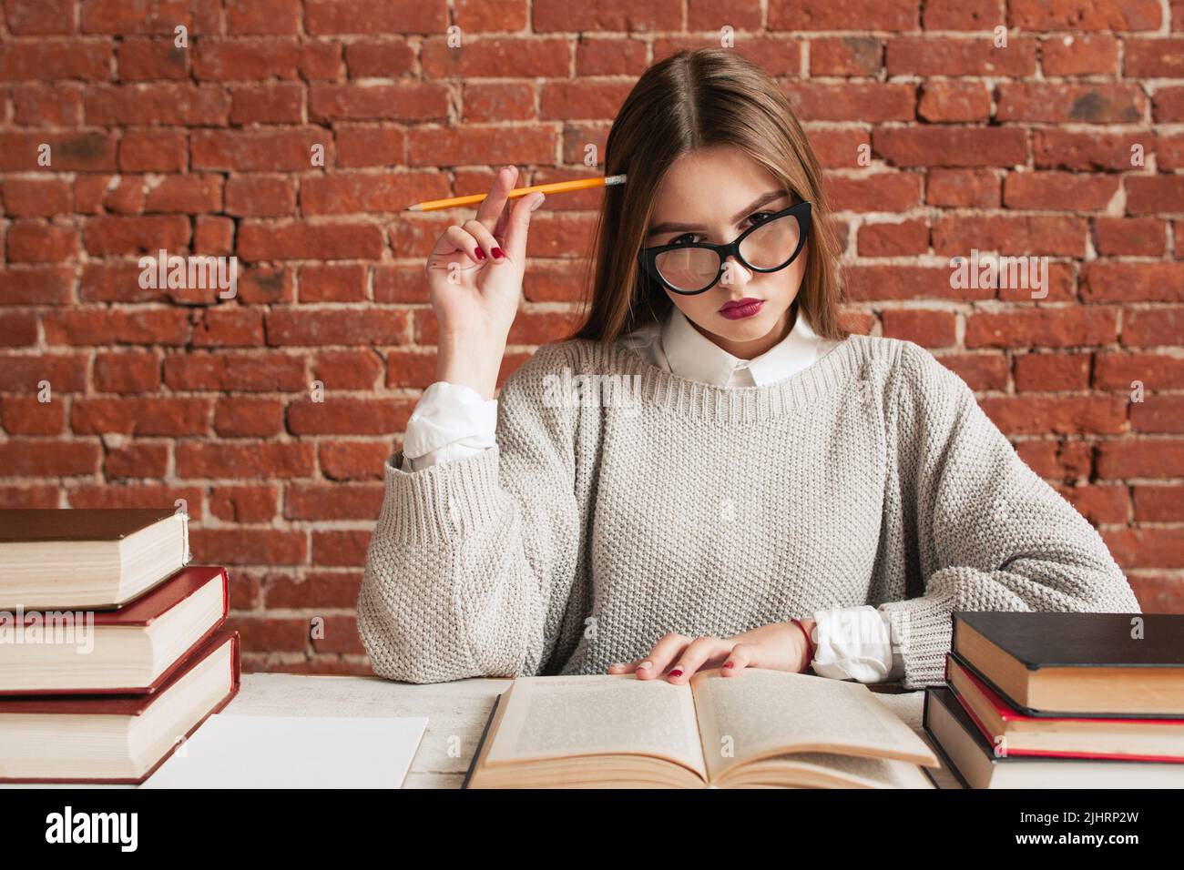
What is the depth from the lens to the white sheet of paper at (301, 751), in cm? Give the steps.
Opposite edges: (141, 785), (427, 721)
Actual span parallel to the image plane ≈ 22.0 cm
Span in the image = sqrt((427 - 141)^2 + (785 - 721)^2) = 293 px
Focal length ≈ 940 px
Distance = focal length * actual span / span in the image = 940 * 22.0 / 293 = 70.6 cm
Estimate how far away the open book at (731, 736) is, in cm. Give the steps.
Opposite edges: (476, 757), (939, 760)
Actual span parallel to the image plane ≈ 32.0 cm
Span in the image = sqrt((939 - 476)^2 + (760 - 757)^2) = 463 px
Distance = focal length * actual span / span in the image = 940 * 32.0 / 463 = 65.0 cm
